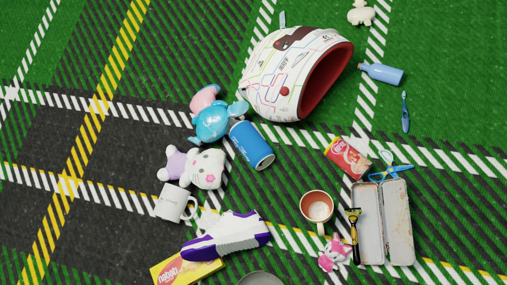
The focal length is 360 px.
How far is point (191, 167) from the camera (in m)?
1.052
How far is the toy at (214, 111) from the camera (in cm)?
112.7
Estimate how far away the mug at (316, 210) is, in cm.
95.7
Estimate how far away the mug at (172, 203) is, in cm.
107.2
